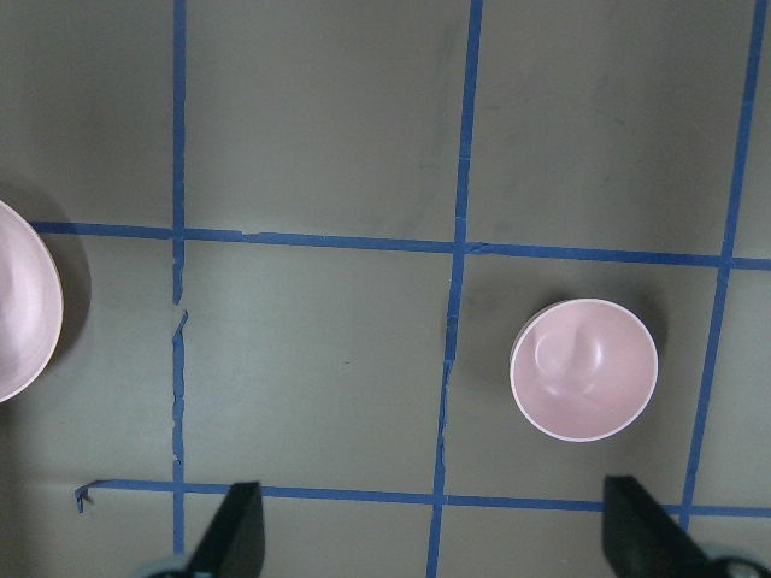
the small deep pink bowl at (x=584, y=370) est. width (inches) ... 4.6
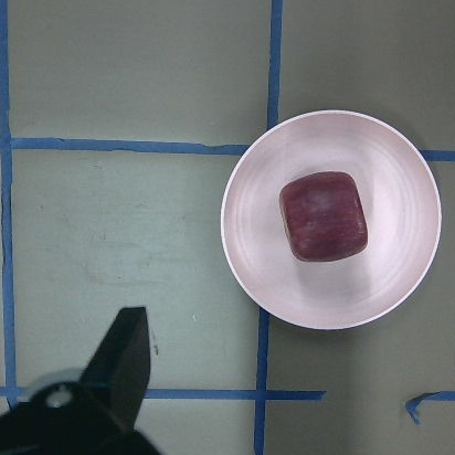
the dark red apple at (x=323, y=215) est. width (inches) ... 2.4
